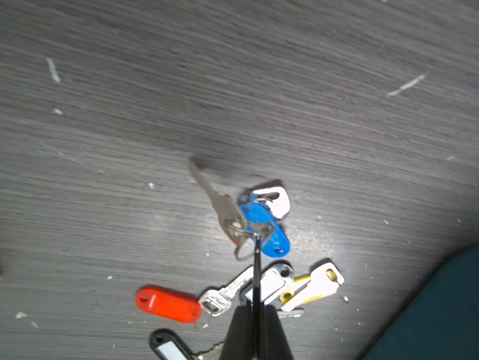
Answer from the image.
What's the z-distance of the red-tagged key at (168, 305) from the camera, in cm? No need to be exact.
~16 centimeters

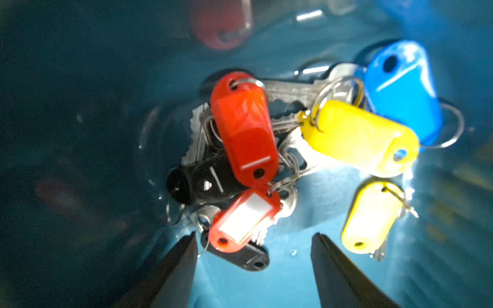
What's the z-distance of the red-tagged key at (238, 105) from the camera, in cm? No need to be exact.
~7 centimeters

